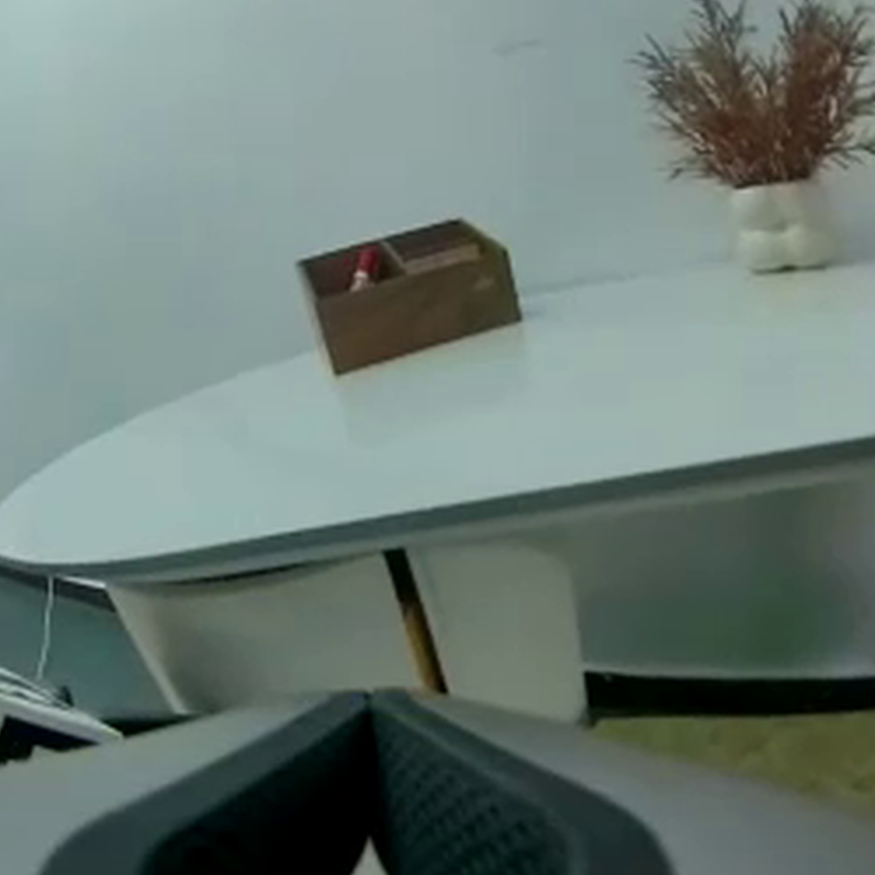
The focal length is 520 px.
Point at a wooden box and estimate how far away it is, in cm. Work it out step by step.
Location: (414, 295)
Edges: (317, 319), (508, 261)
Apparent size = sqrt((508 - 317)^2 + (319 - 261)^2) = 200 px
Actual size: about 19.3 cm
Distance = focal length * actual size / apparent size = 520 * 19.3 / 200 = 50.2 cm
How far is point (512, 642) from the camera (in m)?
0.39
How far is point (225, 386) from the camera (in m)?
0.65
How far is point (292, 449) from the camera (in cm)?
31.2
